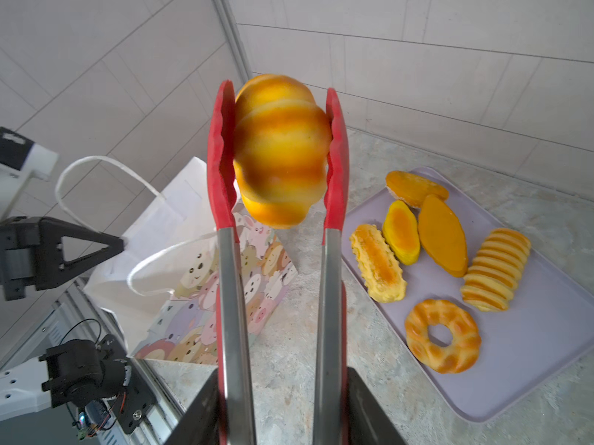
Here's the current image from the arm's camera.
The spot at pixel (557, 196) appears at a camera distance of 19.4 inches.
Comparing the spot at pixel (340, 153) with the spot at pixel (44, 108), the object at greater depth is the spot at pixel (44, 108).
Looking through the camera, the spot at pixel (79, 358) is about 15.1 inches away.
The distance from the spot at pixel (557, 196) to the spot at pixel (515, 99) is 7.4 inches.
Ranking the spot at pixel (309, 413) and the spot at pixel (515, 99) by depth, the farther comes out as the spot at pixel (515, 99).
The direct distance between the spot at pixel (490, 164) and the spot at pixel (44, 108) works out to 36.1 inches.
